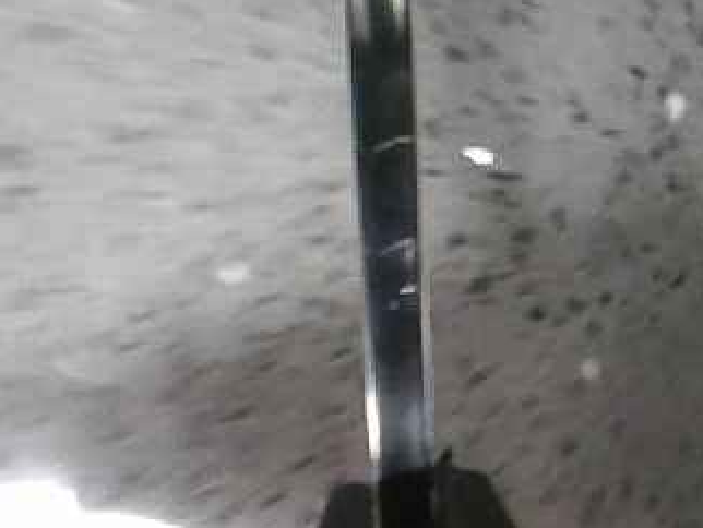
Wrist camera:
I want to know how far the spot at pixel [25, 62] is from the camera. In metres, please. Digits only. 0.145
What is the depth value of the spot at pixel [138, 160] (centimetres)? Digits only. 14.6
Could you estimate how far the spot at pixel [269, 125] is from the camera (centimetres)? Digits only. 14.5
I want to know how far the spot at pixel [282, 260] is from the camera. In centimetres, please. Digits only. 14.6
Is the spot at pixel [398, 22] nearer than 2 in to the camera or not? no
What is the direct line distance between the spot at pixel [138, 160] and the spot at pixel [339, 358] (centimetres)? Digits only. 3.8
